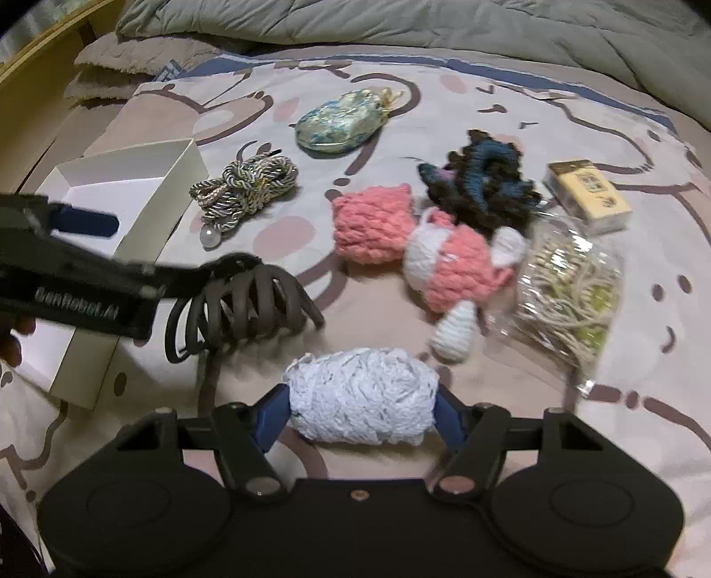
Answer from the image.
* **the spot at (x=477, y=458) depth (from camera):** 6.5cm
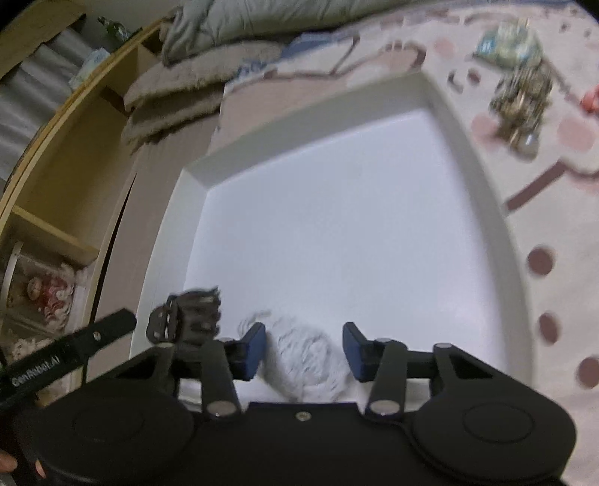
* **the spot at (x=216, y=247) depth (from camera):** 29.8cm
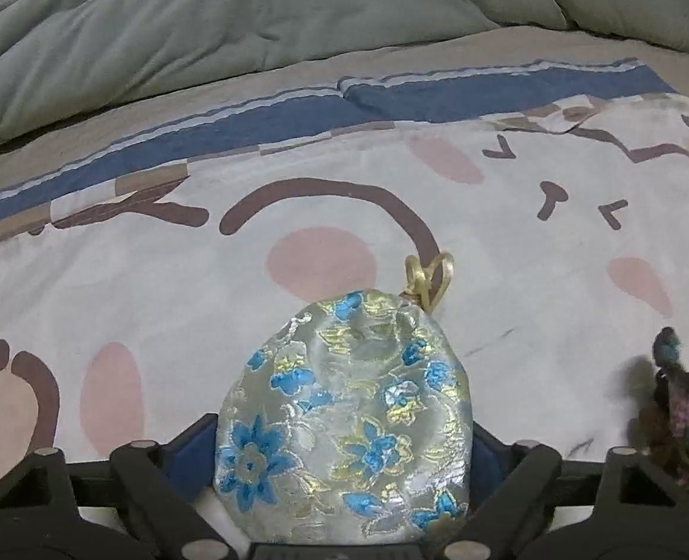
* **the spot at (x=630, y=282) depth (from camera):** 19.4cm
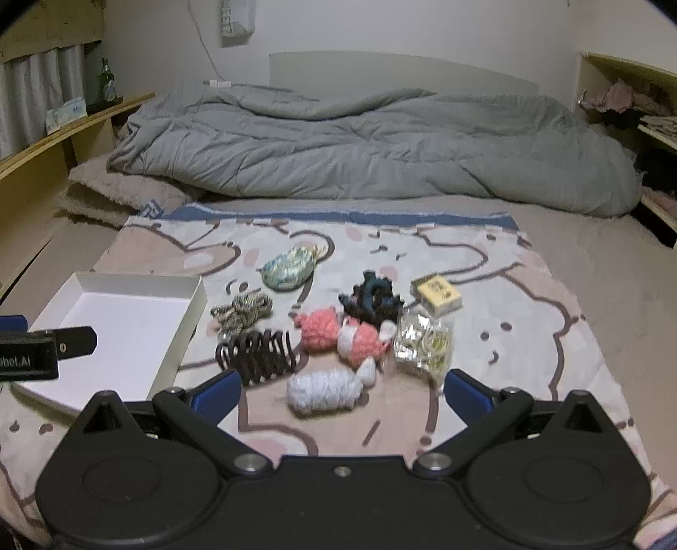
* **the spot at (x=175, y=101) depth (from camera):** 80.6cm
